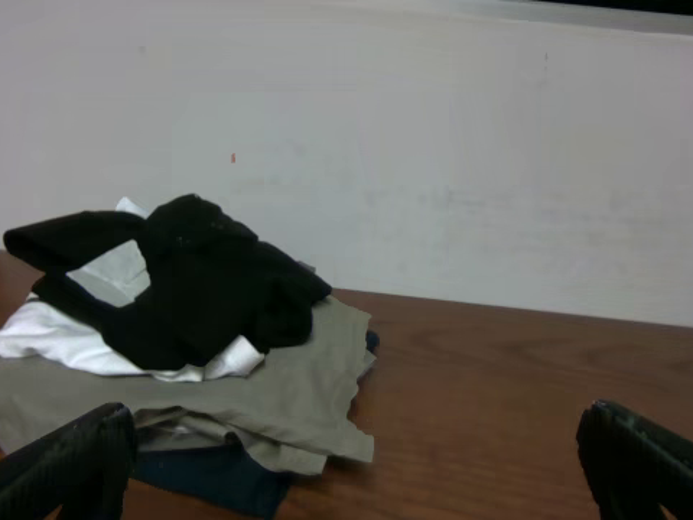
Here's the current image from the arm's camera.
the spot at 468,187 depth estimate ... 58.7cm.
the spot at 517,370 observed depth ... 51.7cm.
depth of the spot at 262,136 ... 58.8cm.
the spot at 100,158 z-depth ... 61.7cm.
